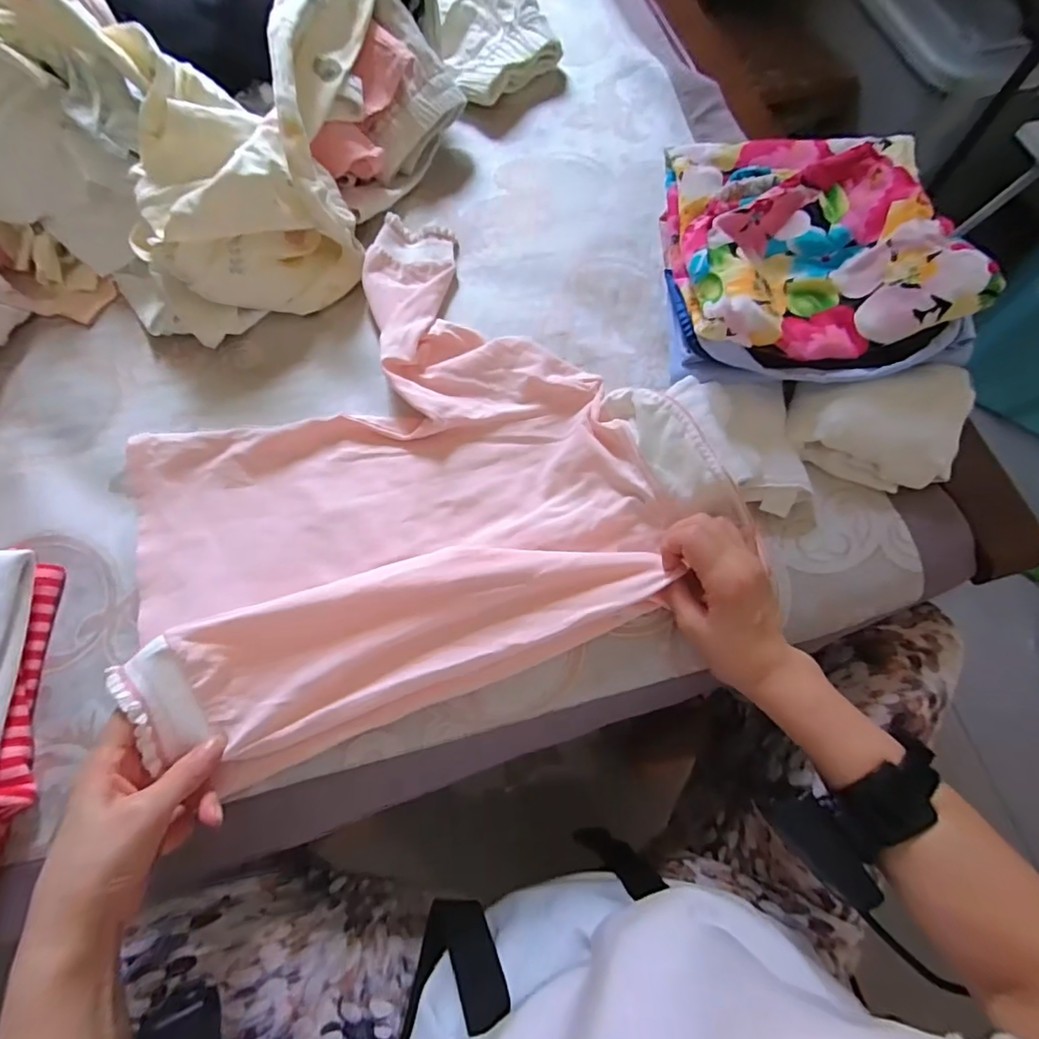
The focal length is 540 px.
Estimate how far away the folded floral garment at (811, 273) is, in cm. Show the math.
Edges: (664, 275), (1002, 275)
True size ≈ 27.8 cm
Size in the image = 1002 − 664 = 338 px
Distance = focal length × true size / size in the image = 540 × 27.8 / 338 = 44.4 cm
